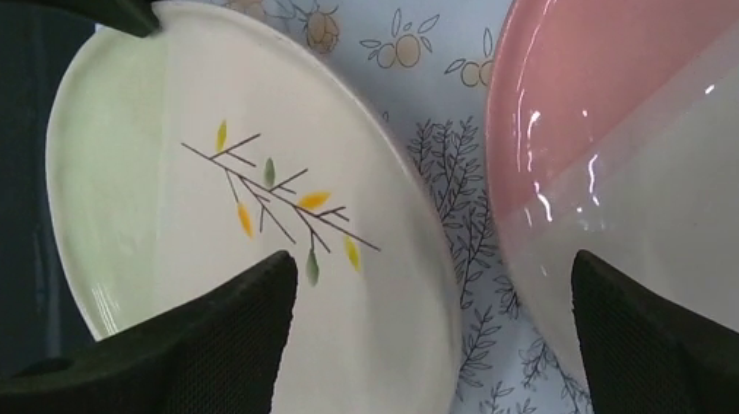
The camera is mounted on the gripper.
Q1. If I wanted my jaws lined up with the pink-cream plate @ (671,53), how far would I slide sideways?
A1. right: 7.3 centimeters

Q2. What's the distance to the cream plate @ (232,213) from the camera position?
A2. 22.2 centimeters

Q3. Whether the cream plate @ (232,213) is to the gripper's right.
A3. no

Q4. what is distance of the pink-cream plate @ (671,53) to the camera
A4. 17.5 centimeters

